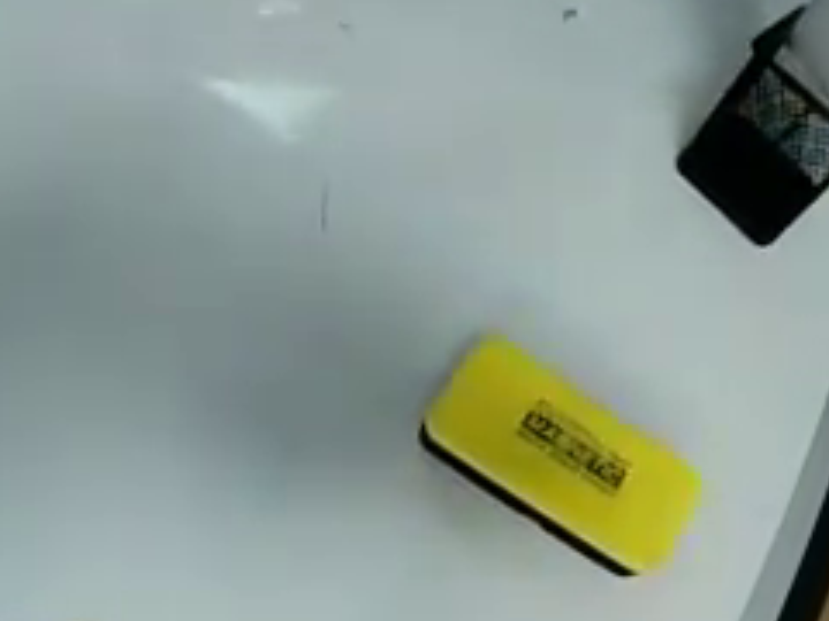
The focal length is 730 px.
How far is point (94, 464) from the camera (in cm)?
24.9
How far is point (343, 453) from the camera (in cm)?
28.1
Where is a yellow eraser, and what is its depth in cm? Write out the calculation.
Position in the image: (512, 419)
Edge pixels: (450, 384), (677, 535)
Size in pixels = sqrt((677 - 450)^2 + (535 - 384)^2) = 273 px
Actual size ≈ 10.8 cm
Depth = focal length * actual size / size in pixels = 730 * 10.8 / 273 = 28.9 cm
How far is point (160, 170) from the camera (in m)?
0.311
